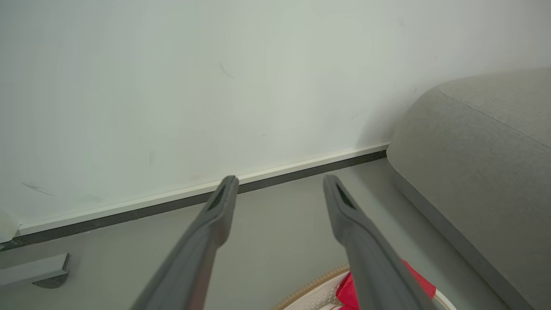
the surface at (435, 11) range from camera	48 centimetres
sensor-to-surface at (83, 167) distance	45 centimetres
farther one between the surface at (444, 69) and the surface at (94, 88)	the surface at (444, 69)
